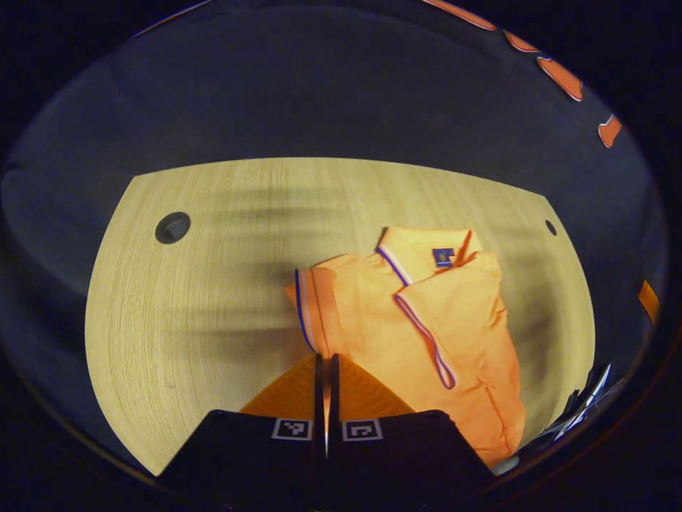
the orange polo shirt @ (431, 334) camera depth	8.8 inches
the wooden counter @ (190, 320) depth value	8.0 inches
camera depth of the spot at pixel (138, 272)	8.5 inches
farther from camera (the spot at pixel (190, 220) vs the spot at pixel (209, 353))	the spot at pixel (190, 220)
Euclidean distance the spot at pixel (209, 353) to the spot at pixel (138, 272)	6.5 inches
